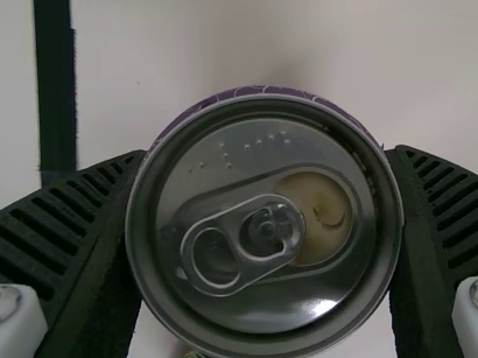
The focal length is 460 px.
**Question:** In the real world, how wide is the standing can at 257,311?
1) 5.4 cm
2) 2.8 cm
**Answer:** 1

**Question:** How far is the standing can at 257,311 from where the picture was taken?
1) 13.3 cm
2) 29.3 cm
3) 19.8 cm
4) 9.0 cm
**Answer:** 4

